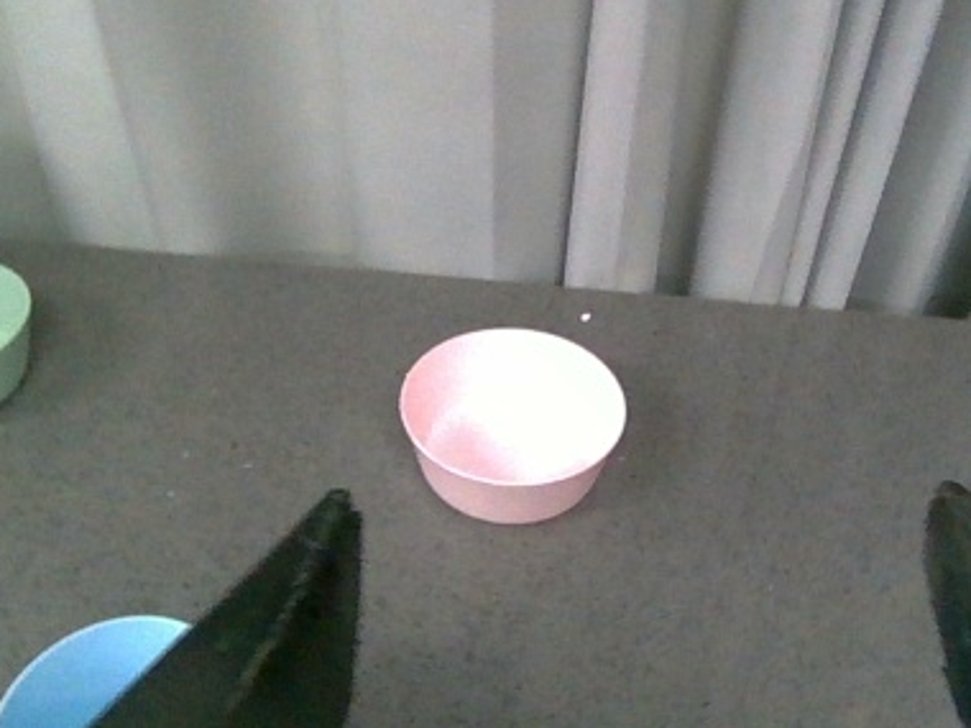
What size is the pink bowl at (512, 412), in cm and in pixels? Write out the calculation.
Physical size ≈ 11.6 cm
Edge pixels: (405, 426), (622, 426)
Size in pixels = 622 - 405 = 217 px
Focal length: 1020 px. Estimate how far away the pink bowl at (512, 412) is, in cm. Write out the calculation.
Distance = focal length * physical size / size in pixels = 1020 * 11.6 / 217 = 54.5 cm
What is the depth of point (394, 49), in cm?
62.1
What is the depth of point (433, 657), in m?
0.468
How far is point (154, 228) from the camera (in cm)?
70.4
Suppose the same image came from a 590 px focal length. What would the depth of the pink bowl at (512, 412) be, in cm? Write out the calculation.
Distance = focal length * physical size / size in pixels = 590 * 11.6 / 217 = 31.5 cm
